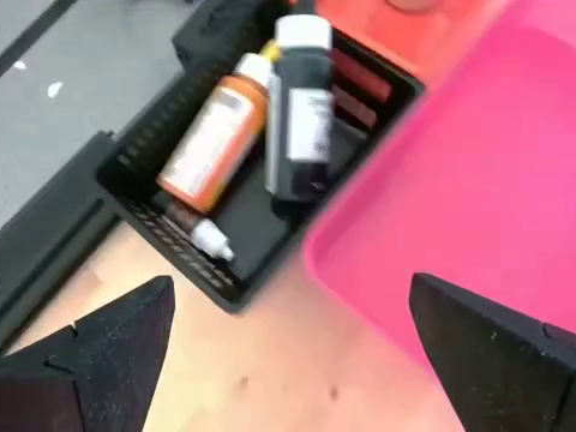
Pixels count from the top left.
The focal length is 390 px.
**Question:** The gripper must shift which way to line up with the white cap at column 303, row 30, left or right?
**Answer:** right

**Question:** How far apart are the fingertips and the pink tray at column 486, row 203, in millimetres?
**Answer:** 186

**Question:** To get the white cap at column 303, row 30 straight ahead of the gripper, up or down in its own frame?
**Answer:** up

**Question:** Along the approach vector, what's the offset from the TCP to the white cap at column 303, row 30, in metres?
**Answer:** 0.125

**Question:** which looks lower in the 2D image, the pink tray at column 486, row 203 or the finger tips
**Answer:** the finger tips

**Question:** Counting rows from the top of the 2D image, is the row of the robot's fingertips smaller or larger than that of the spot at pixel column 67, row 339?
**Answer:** smaller

